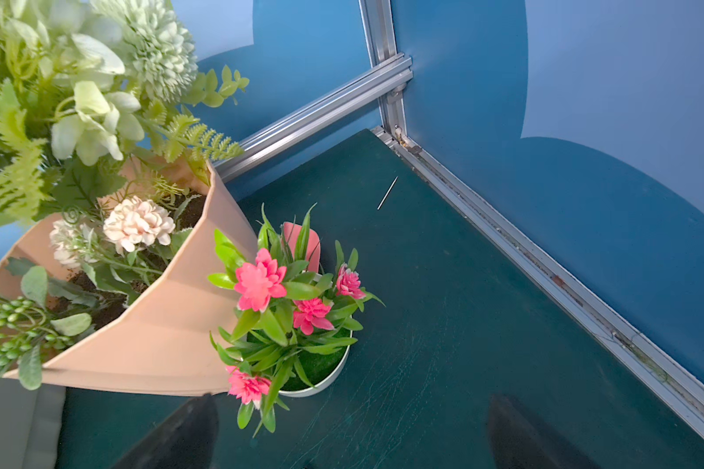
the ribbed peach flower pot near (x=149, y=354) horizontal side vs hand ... Left.
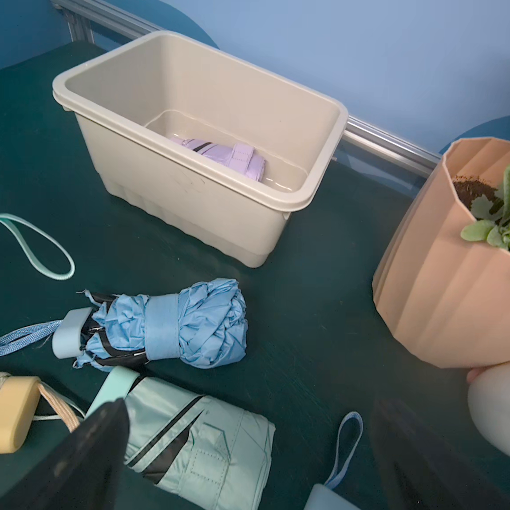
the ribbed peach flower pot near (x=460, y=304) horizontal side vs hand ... Right.
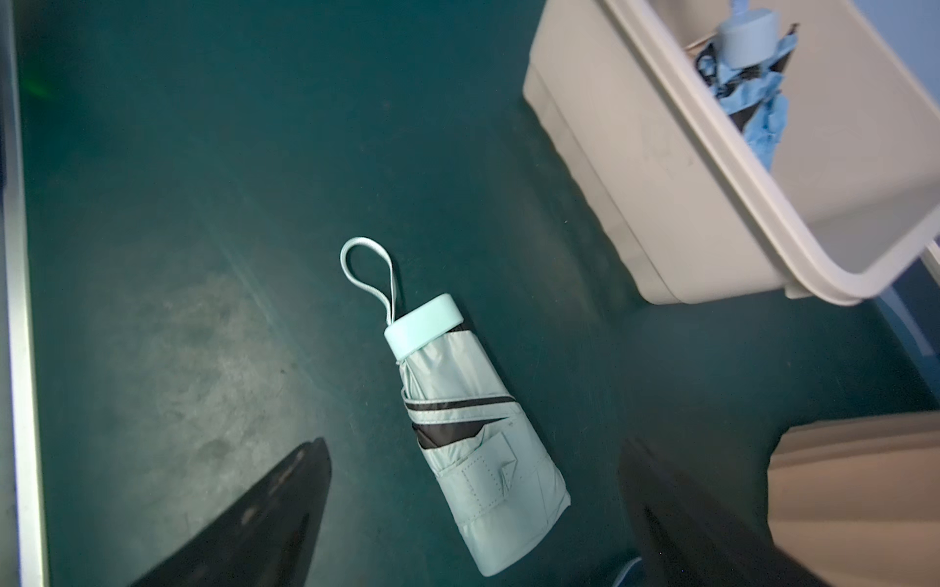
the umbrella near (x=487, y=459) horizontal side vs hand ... Right.
